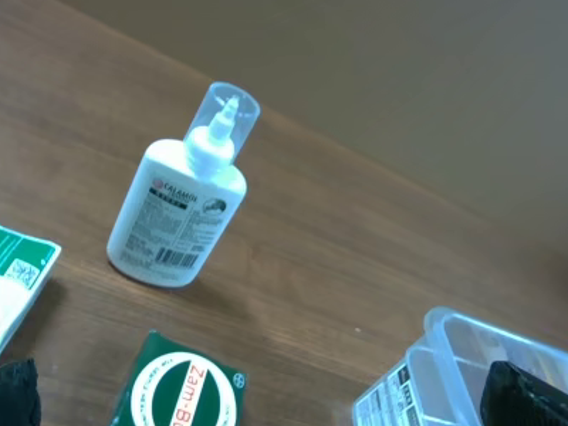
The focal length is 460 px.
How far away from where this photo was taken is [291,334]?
0.34 meters

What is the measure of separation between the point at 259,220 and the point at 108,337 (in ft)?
0.63

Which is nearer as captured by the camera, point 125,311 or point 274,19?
point 125,311

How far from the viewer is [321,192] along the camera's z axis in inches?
20.53

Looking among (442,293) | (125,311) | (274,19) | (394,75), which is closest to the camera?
(125,311)

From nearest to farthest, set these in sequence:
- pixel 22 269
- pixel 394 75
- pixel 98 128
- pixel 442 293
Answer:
pixel 22 269 → pixel 98 128 → pixel 442 293 → pixel 394 75

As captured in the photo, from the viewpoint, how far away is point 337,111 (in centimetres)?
62.7

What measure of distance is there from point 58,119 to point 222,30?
0.849 ft

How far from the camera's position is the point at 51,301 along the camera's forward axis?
0.851 feet

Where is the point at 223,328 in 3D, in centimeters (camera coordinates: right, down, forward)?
(-4.1, 7.9, 31.1)

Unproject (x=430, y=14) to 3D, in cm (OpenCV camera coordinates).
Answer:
(17.4, -23.5, 55.7)

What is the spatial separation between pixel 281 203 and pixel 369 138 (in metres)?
0.24

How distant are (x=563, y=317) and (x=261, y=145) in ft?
1.49

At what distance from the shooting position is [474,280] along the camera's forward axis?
1.837 feet

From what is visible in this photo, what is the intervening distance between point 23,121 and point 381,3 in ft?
1.35

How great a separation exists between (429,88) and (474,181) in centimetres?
16.9

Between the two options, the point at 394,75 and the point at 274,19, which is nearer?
the point at 274,19

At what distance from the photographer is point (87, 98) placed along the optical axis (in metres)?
0.43

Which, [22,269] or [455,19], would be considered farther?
[455,19]

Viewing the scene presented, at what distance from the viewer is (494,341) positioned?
0.28 metres

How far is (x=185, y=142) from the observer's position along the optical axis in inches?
10.04

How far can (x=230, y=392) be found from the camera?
0.25 m

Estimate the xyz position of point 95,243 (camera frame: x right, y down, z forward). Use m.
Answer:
(-0.128, 0.021, 0.307)
